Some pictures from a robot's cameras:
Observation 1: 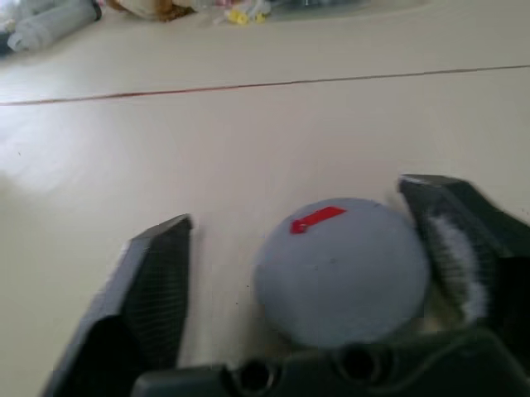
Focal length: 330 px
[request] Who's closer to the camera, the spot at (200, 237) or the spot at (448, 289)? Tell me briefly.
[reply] The spot at (448, 289) is closest.
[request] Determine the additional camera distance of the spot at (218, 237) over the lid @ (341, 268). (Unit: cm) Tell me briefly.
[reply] 3.0 cm behind.
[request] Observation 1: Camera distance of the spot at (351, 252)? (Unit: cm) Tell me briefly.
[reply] I'd say 8.4 cm.
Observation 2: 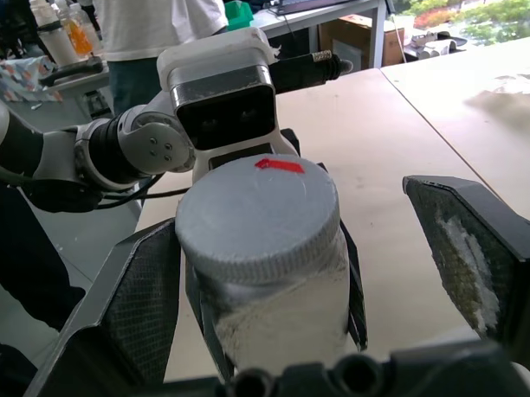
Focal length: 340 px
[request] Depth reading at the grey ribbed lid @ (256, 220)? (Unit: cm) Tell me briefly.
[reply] Estimated at 8.9 cm.
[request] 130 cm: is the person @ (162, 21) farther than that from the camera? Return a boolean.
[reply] false
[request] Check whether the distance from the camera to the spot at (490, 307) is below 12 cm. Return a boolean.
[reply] true
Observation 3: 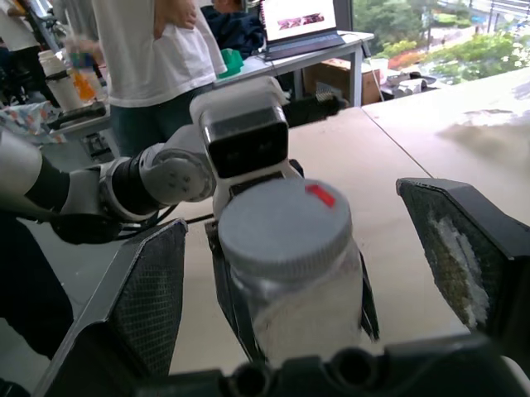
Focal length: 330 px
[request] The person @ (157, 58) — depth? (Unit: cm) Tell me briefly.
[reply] Depth: 93.1 cm.
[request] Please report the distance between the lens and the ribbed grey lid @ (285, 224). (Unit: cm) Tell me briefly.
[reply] Approximately 10.2 cm.
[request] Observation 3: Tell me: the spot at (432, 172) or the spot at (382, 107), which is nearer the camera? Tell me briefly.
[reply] The spot at (432, 172) is nearer the lens.
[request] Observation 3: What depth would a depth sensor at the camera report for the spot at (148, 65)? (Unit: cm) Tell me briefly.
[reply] I'd estimate 93.2 cm.
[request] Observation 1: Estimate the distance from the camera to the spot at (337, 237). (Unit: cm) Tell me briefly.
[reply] It's about 8.8 cm away.
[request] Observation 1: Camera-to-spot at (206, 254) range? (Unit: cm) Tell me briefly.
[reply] Its depth is about 10.7 cm.
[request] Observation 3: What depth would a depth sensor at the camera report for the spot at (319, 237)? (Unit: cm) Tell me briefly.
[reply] I'd say 9.3 cm.
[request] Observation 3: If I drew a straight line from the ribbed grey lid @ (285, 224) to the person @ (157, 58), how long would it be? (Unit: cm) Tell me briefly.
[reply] Straight line: 97.2 cm.
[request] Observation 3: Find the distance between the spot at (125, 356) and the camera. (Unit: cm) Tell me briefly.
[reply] Approximately 6.5 cm.
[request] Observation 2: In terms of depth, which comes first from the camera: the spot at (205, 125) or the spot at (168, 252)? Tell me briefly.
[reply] the spot at (168, 252)
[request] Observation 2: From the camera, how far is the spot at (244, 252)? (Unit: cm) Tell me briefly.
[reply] Estimated at 8.1 cm.
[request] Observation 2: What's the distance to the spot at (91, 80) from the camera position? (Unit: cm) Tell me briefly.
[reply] I'd estimate 104.2 cm.
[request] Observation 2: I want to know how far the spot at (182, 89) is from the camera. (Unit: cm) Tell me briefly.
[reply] I'd say 12.4 cm.
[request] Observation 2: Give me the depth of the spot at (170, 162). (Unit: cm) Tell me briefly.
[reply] 25.9 cm.
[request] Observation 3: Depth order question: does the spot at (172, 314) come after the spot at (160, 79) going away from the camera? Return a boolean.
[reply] false
